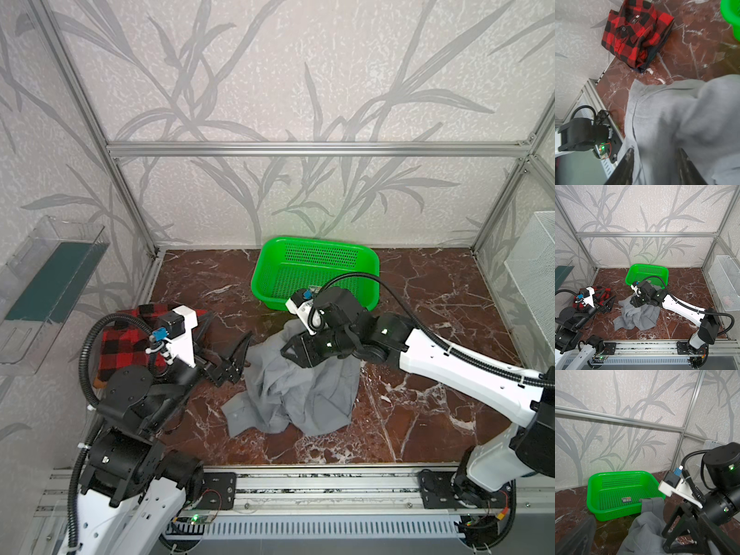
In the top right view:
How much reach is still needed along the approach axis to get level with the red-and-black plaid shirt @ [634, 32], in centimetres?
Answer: 34.5 centimetres
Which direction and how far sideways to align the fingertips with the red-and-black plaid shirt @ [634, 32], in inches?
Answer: left 2.4 inches
